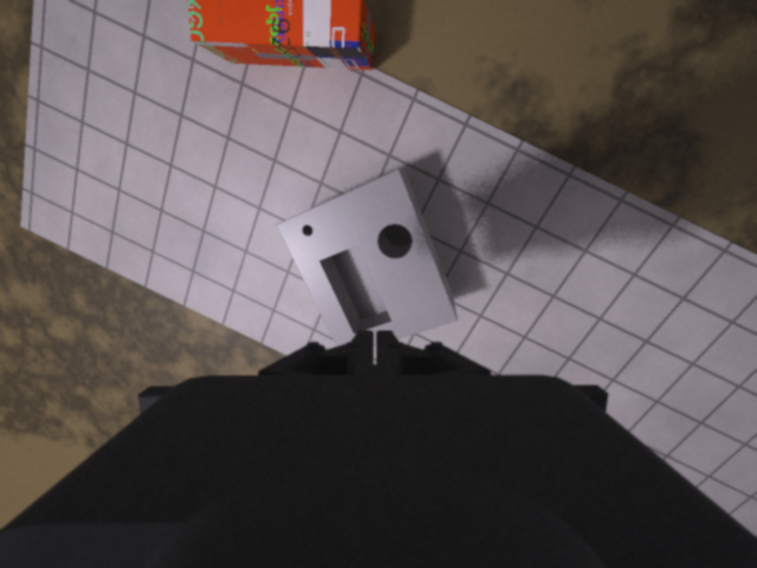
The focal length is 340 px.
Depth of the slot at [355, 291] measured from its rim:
23 millimeters
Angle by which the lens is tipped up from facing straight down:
20°
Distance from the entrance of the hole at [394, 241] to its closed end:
36 millimeters
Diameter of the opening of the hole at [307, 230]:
7 millimeters
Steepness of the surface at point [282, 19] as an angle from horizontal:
0°
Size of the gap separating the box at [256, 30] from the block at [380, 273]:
60 millimeters
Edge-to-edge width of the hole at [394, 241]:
20 millimeters
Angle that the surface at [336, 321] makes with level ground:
0°
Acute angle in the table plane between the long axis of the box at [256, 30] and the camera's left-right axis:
4°
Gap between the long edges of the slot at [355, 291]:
27 millimeters
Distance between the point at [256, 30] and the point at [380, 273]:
141 millimeters
